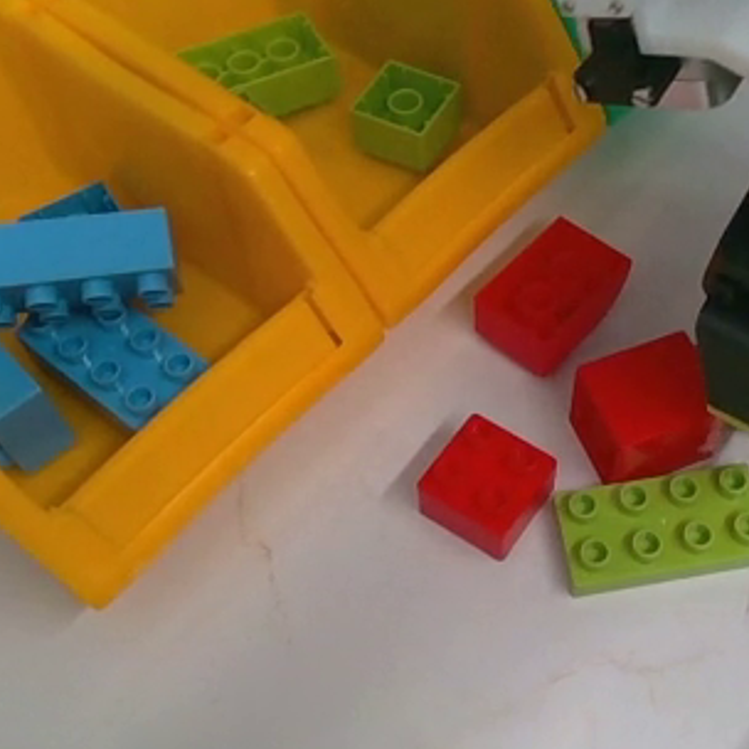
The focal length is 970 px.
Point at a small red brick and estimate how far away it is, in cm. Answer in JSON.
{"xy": [489, 486], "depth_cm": 29.3}
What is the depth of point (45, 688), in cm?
27.8
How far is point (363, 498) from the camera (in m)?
0.311
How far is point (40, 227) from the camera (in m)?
0.284
